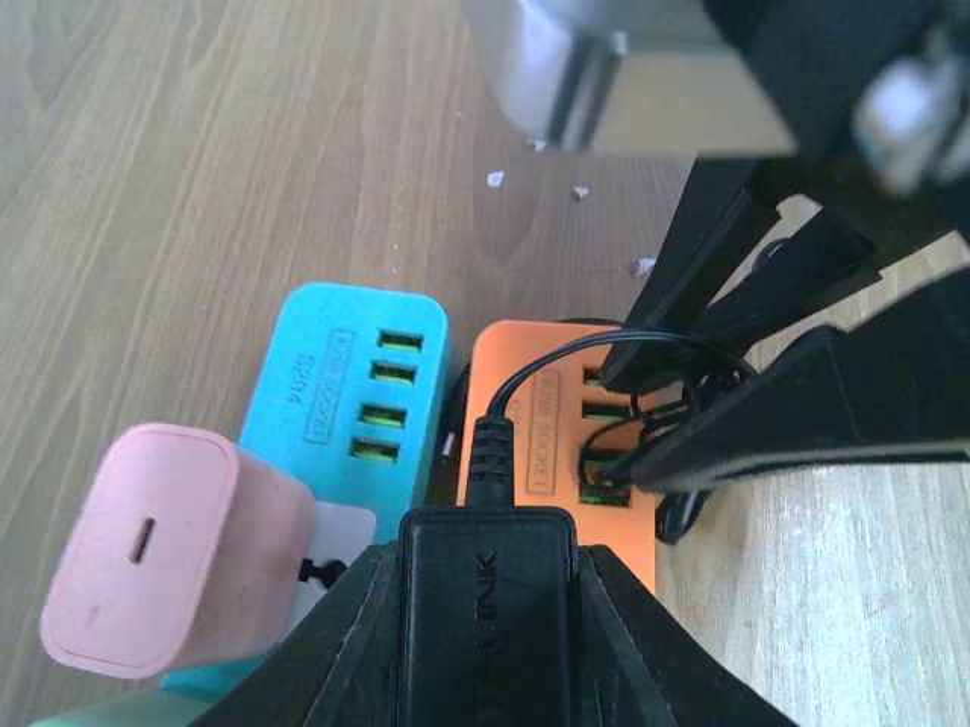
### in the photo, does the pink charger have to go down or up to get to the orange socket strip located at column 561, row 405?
Up

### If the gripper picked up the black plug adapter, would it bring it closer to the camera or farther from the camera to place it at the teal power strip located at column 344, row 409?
Farther

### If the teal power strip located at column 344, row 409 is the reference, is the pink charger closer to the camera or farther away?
Closer

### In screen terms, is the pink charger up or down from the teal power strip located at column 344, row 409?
Down

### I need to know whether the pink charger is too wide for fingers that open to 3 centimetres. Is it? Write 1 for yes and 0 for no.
1

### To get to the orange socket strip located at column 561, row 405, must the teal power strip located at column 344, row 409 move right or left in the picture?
Right

